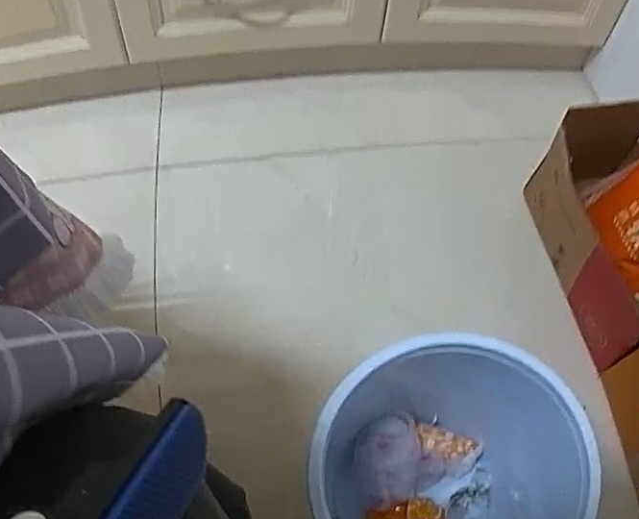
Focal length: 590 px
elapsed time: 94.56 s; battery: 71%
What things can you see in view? Blue bin with wrappers, cardboard box with orange packet, cabinets, grey checked fabric, dark blue and black object
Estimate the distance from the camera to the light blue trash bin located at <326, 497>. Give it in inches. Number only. 17.6
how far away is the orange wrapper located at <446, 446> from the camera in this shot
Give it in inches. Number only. 25.5
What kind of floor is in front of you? Glossy cream tiles
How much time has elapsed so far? 94.56 s have elapsed.
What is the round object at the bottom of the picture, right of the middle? A light blue trash bin
